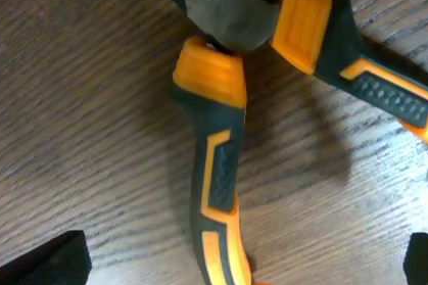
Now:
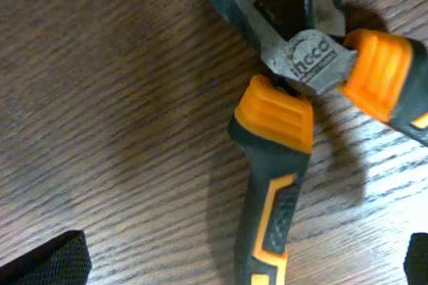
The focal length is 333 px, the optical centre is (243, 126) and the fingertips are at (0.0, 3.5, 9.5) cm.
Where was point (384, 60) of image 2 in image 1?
[303, 11]
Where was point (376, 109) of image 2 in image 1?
[301, 61]
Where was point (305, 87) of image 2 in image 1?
[235, 44]
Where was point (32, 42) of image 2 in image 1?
out of view
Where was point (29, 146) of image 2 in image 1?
out of view
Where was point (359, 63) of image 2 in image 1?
[281, 16]
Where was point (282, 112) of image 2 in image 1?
[211, 68]
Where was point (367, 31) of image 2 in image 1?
out of view
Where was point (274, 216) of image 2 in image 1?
[216, 172]
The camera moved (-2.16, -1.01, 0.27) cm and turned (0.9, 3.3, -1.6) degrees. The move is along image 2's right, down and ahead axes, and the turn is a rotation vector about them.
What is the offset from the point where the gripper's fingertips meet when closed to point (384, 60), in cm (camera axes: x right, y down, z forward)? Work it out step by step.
Match in image 1: (303, 11)
Lens distortion: small
Corrected for the turn = (303, 11) rotated by (-0.9, -3.3, 1.6) degrees = (286, 19)
Shift in x = 286 - 384 = -98 px
Pixels from centre = 286 - 243 = 43 px
Depth = (focal length * move right - pixels from centre * move ahead) / shift = (333 * (-2.16) - 43 * 0.27) / (-98) = (-719.28 - 11.61) / (-98) = -730.89 / (-98) = 7.5 cm
Right of the camera = (x - centre x) * depth / focal length = (384 - 243) * 7.5 / 333 = 3.2 cm
Down from the camera = (y - centre y) * depth / focal length = (60 - 126) * 7.5 / 333 = -1.5 cm
From the fingertips = (right, down, depth) - fingertips = (3.2, -1.5, 7.5) - (0.0, 3.5, 9.5) = (3.2, -5.0, -2.0) cm
Between the fingers? no
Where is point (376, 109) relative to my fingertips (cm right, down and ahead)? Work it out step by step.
Match in image 1: (301, 61)
Lens distortion: small
Corrected for the turn = (301, 61) rotated by (-0.9, -3.3, 1.6) degrees = (283, 68)
Shift in x = 283 - 376 = -93 px
Pixels from centre = 283 - 243 = 40 px
Depth = (focal length * move right - pixels from centre * move ahead) / shift = (333 * (-2.16) - 40 * 0.27) / (-93) = (-719.28 - 10.8) / (-93) = -730.08 / (-93) = 7.9 cm
Right of the camera = (x - centre x) * depth / focal length = (376 - 243) * 7.9 / 333 = 3.2 cm
Down from the camera = (y - centre y) * depth / focal length = (109 - 126) * 7.9 / 333 = -0.4 cm
From the fingertips = (right, down, depth) - fingertips = (3.2, -0.4, 7.9) - (0.0, 3.5, 9.5) = (3.2, -3.9, -1.6) cm
Between the fingers? no
